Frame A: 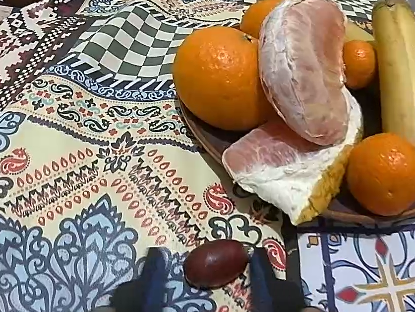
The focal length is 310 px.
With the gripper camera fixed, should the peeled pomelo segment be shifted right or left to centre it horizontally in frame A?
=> left
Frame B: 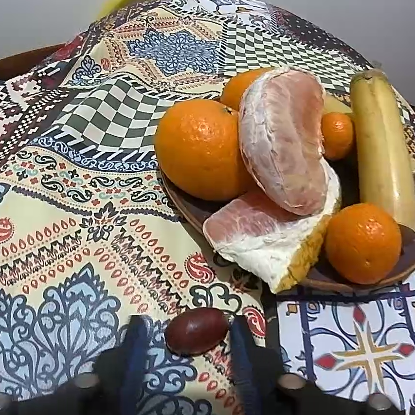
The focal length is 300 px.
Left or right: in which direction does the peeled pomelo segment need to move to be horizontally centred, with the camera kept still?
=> left
